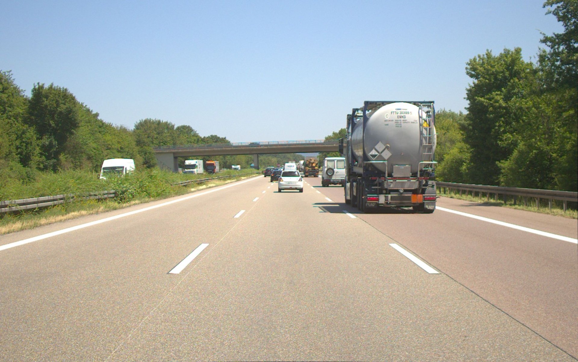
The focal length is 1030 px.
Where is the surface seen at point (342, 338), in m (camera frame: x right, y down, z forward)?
(0.50, 1.44, 9.32)

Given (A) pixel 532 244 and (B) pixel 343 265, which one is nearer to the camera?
(B) pixel 343 265

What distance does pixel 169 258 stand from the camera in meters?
17.3

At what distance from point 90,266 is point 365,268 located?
4.34 meters

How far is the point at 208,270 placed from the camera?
15.4 metres

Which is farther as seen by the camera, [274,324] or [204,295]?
[204,295]

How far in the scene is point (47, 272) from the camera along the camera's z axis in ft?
49.6

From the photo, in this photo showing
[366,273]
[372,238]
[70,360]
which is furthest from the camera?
[372,238]

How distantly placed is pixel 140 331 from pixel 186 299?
8.07 feet

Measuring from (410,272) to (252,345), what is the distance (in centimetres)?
659

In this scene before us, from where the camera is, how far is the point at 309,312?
11036 mm

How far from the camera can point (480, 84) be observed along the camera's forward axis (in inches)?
2606

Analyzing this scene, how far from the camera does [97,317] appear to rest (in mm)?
10476

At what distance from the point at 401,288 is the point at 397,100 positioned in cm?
2283

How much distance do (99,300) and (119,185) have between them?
3411 cm

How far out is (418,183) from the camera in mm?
34559

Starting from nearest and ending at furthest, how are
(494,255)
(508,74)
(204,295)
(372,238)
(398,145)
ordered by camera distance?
1. (204,295)
2. (494,255)
3. (372,238)
4. (398,145)
5. (508,74)

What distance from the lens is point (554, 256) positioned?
18084 mm

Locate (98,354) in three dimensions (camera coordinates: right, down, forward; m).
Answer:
(-1.55, 1.44, 8.50)

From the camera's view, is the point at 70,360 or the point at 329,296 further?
the point at 329,296

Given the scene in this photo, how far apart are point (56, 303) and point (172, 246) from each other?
8150mm

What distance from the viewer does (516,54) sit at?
64.1m

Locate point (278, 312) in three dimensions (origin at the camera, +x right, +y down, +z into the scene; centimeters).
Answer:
(-10, 145, 1114)
